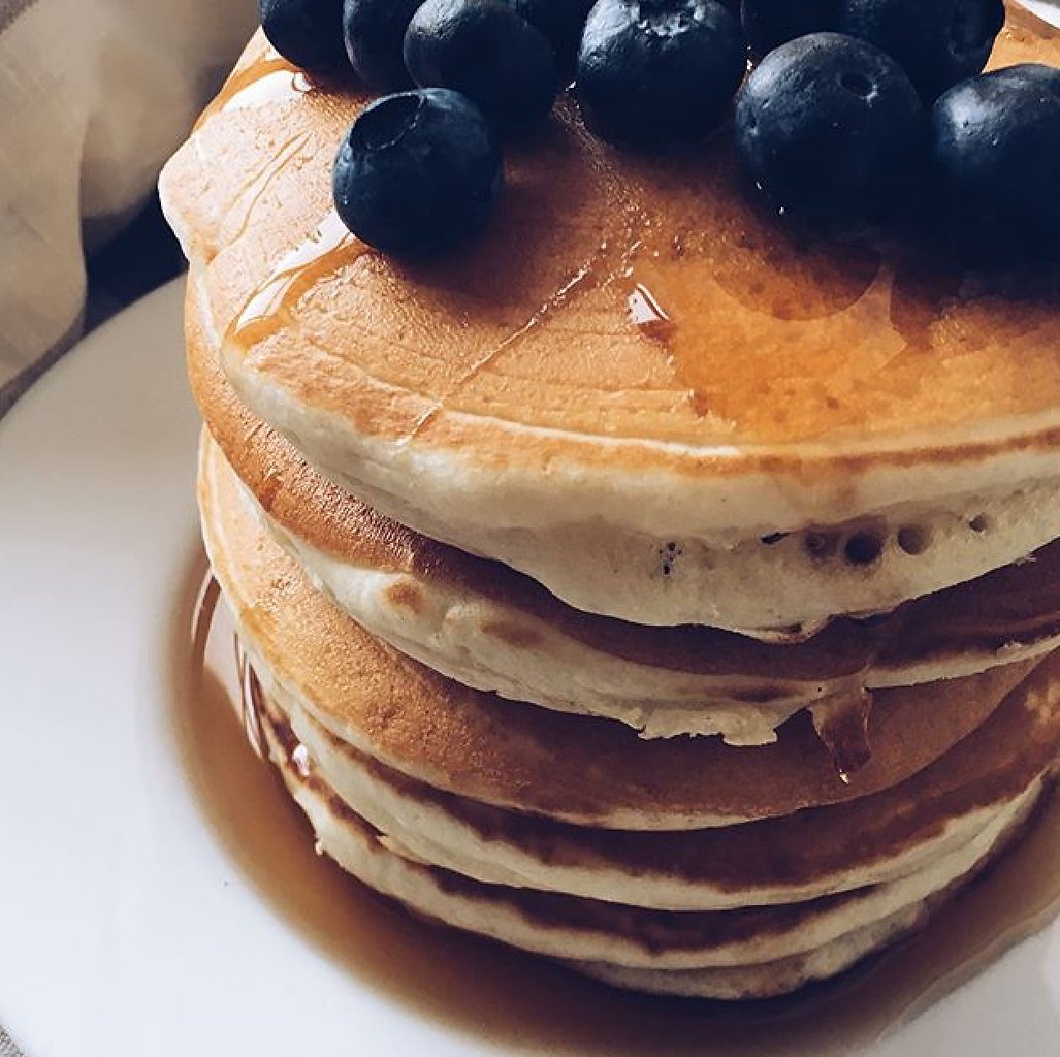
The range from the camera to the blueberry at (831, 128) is 19.7 cm.
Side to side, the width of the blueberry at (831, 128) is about 1.7 cm.
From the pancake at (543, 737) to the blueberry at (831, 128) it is 7.3 cm.
